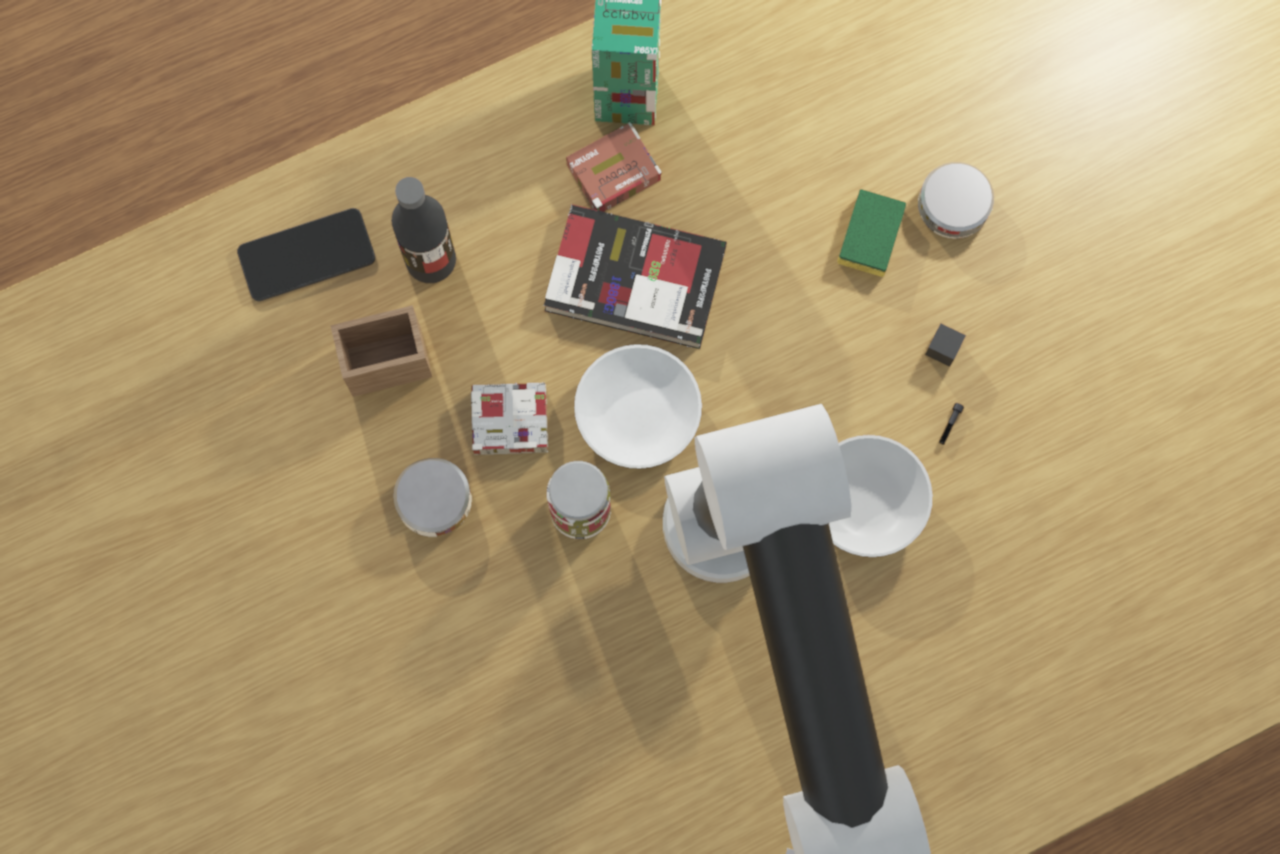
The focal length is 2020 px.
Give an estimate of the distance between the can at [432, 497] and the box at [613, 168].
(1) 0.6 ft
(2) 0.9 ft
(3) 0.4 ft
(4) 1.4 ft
4
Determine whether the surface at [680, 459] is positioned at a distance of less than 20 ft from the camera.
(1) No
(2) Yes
2
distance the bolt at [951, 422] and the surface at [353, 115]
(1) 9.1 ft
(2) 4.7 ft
2
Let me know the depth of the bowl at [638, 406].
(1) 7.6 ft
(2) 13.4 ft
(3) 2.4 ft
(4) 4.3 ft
1
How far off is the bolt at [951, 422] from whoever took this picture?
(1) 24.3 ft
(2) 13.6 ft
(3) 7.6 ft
3
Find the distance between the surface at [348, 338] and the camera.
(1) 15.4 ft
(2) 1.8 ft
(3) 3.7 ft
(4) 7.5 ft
4
